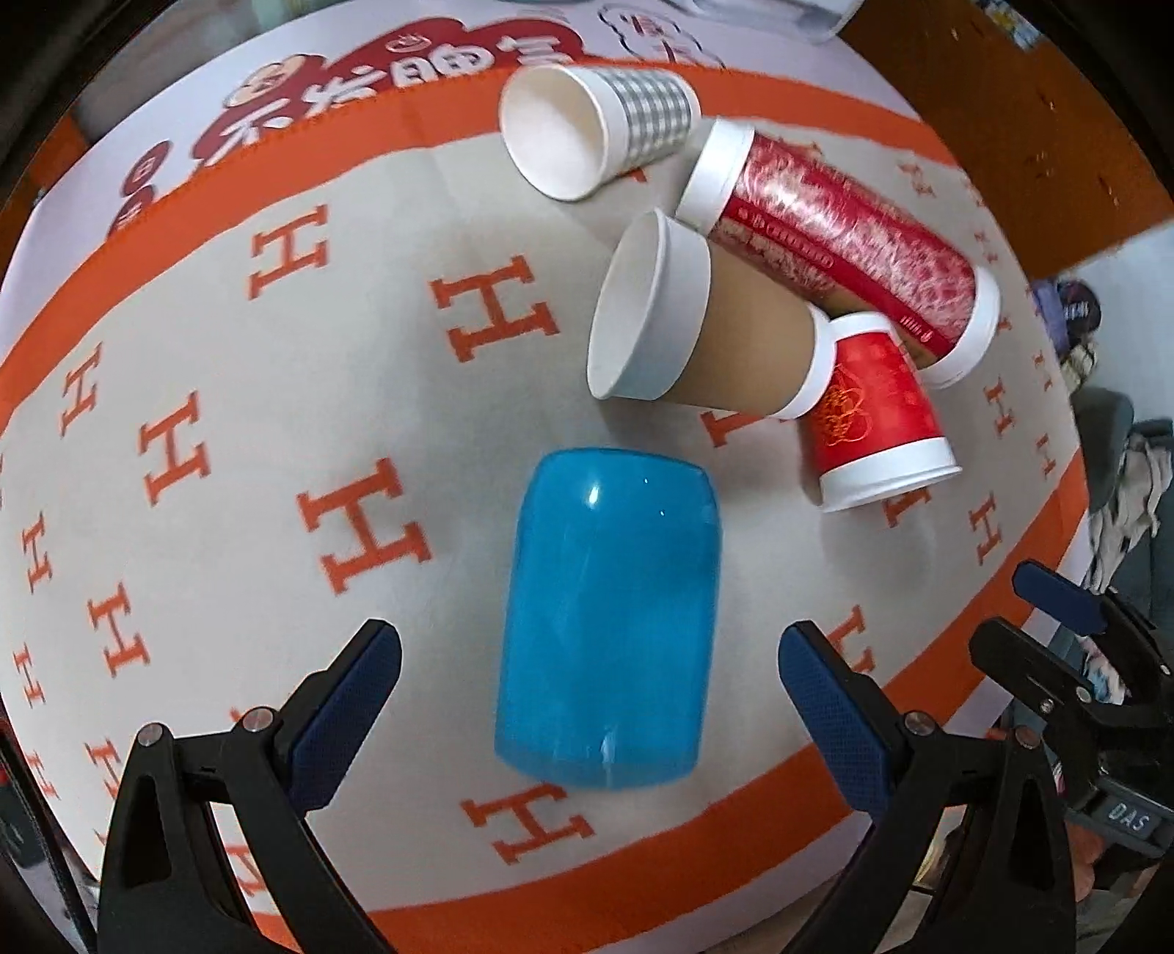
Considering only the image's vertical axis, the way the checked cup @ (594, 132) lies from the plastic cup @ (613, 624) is up.
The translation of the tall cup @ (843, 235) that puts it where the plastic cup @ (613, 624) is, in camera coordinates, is 113 millimeters left, 164 millimeters down and 22 millimeters back.
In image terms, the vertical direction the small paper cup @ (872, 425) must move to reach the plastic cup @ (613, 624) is down.
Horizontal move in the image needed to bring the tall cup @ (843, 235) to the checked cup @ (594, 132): left.
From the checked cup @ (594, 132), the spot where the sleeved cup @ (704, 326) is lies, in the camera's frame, 37 millimeters right, 113 millimeters down and 16 millimeters back.
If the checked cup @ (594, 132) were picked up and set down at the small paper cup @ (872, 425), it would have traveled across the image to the right.
